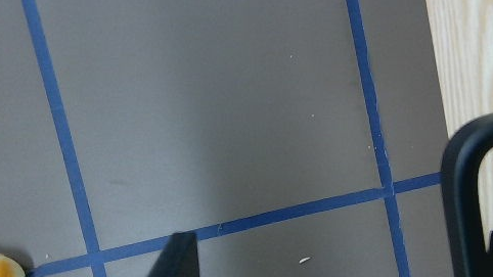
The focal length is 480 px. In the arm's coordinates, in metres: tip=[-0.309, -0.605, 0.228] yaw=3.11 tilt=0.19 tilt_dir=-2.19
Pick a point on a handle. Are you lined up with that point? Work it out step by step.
Handle: pixel (462, 232)
Going straight down, the gripper lands at: (299, 162)
Offset right in the picture ~ 0.033 m
Offset up in the picture ~ 0.009 m (measured in the arm's xy plane; from this camera angle, the point appears below the landing spot)
Picture right, in the arm's axes = (cos(yaw), sin(yaw)) = (cos(3.11), sin(3.11)) = (-1.000, 0.032)
Picture up, in the arm's axes = (-sin(yaw), cos(yaw)) = (-0.032, -1.000)
Move = offset right * picture right + offset up * picture up = 0.033 * (-1.000, 0.032) + 0.009 * (-0.032, -1.000) = (-0.033, -0.008) m
New position = tip + move = (-0.309, -0.605) + (-0.033, -0.008) = (-0.342, -0.613) m
Distance to move = sqrt((-0.033)**2 + (-0.008)**2) = 0.034 m
Lined up (within 0.02 m)? 0.034 >= 0.02, so no
